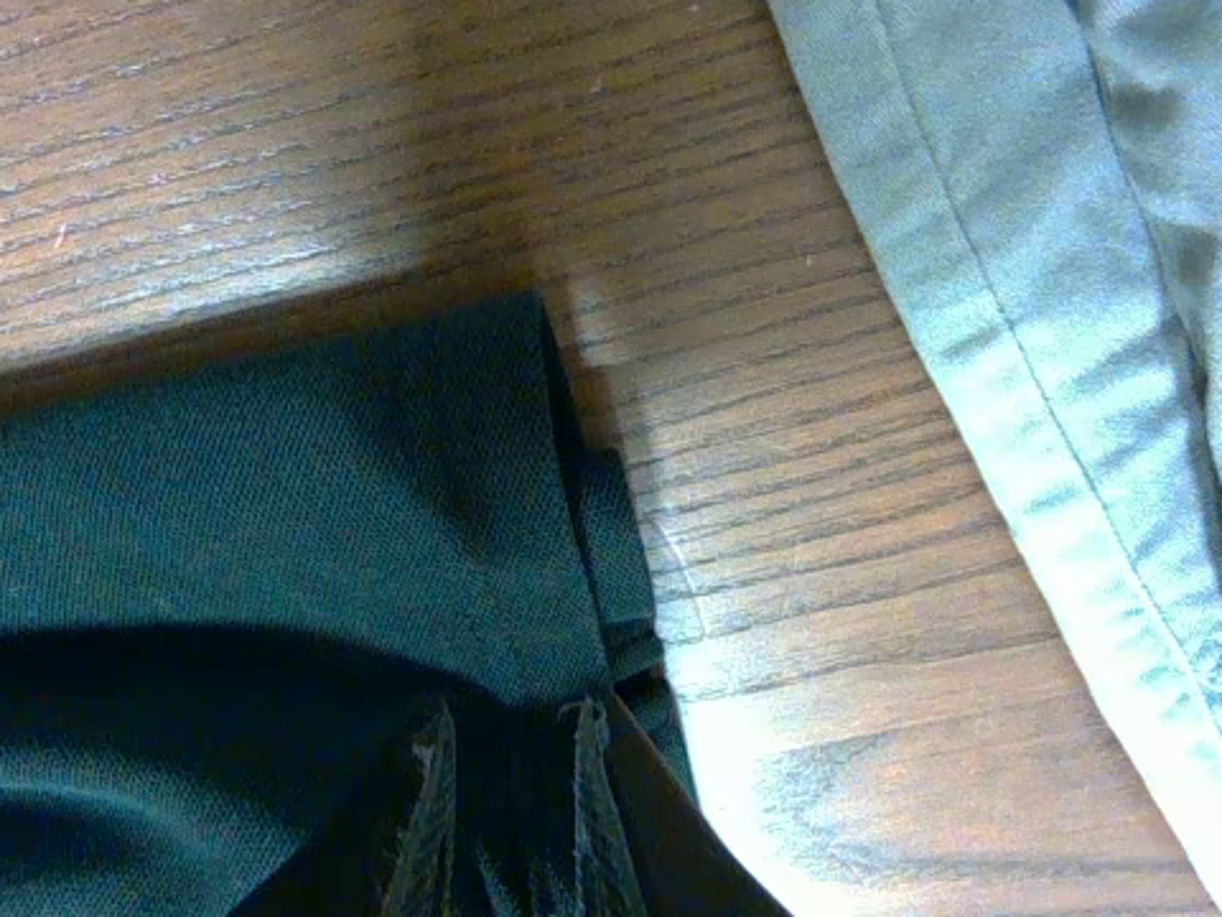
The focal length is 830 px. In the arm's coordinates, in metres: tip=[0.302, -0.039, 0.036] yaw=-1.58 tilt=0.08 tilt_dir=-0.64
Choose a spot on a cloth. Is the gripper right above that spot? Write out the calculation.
Cloth: pixel (1047, 126)
Where the gripper would land: (506, 599)
Offset right in the image ≈ 0.072 m
Offset up in the image ≈ 0.069 m
Image right, in the arm's axes = (cos(yaw), sin(yaw)) = (cos(-1.58), sin(-1.58)) = (-0.009, -1.000)
Image up, in the arm's axes = (-sin(yaw), cos(yaw)) = (1.000, -0.009)
Move = offset right · image right + offset up · image up = 0.072 · (-0.009, -1.000) + 0.069 · (1.000, -0.009) = (0.068, -0.073) m
Target = tip + move = (0.302, -0.039) + (0.068, -0.073) = (0.370, -0.112) m
Length of the move = √(0.068² + (-0.073)²) = 0.100 m
Lined up (within 0.02 m)? 0.100 ≥ 0.02, so no
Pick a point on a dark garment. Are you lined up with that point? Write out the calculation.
Dark garment: pixel (182, 648)
Where the gripper would land: (506, 599)
Offset right in the image ≈ -0.054 m
Offset up in the image ≈ -0.013 m
Image right, in the arm's axes = (cos(yaw), sin(yaw)) = (cos(-1.58), sin(-1.58)) = (-0.009, -1.000)
Image up, in the arm's axes = (-sin(yaw), cos(yaw)) = (1.000, -0.009)
Move = offset right · image right + offset up · image up = -0.054 · (-0.009, -1.000) + (-0.013) · (1.000, -0.009) = (-0.013, 0.054) m
Target = tip + move = (0.302, -0.039) + (-0.013, 0.054) = (0.289, 0.015) m
Length of the move = √((-0.013)² + 0.054²) = 0.056 m
Lined up (within 0.02 m)? 0.056 ≥ 0.02, so no
